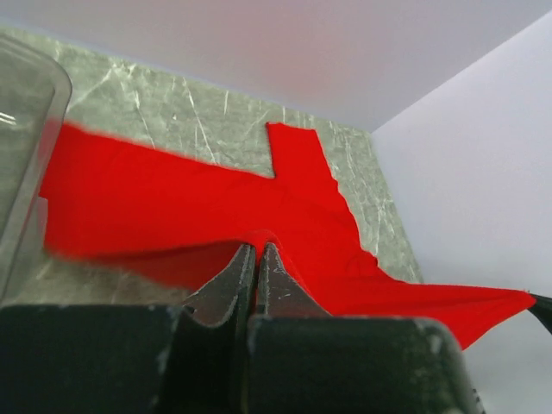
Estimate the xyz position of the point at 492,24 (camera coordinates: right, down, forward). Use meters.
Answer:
(0.444, -0.376, 0.680)

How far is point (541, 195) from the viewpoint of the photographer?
0.689m

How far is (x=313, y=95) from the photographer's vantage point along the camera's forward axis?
29.69 inches

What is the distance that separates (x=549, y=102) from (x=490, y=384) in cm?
62.6

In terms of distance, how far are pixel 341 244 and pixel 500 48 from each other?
1.888 feet

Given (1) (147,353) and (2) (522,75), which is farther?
(2) (522,75)

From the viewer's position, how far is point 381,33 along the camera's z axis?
62.7 centimetres

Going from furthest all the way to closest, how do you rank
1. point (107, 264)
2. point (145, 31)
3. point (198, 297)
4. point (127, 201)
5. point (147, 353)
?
point (145, 31) → point (127, 201) → point (107, 264) → point (198, 297) → point (147, 353)

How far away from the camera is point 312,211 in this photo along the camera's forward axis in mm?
655

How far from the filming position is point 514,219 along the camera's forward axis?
72.3cm

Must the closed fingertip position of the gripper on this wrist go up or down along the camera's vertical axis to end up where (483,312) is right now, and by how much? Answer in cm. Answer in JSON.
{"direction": "down", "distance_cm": 11.6}

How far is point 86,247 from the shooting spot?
1.230ft

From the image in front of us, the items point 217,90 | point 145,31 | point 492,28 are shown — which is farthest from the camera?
point 492,28

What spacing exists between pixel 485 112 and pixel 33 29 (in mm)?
870

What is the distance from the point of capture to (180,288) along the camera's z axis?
430 mm

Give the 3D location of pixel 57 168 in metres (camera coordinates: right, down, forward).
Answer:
(-0.256, -0.048, 0.393)

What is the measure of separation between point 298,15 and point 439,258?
0.645m

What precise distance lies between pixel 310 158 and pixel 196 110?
262 mm

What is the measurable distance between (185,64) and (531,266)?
2.615 ft

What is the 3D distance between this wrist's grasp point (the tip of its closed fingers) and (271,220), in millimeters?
432

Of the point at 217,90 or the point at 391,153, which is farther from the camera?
the point at 391,153

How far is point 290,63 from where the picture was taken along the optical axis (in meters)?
0.643

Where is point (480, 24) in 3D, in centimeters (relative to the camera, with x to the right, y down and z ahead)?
(41.5, -37.2, 67.2)

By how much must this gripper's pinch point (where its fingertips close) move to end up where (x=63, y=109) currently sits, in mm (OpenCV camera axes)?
(-216, -123, 201)

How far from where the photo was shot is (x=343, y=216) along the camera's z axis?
70.4cm

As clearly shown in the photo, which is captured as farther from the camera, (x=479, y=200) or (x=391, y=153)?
(x=391, y=153)

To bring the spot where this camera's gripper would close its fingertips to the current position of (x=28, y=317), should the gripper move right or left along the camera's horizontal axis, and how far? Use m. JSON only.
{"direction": "left", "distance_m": 0.019}
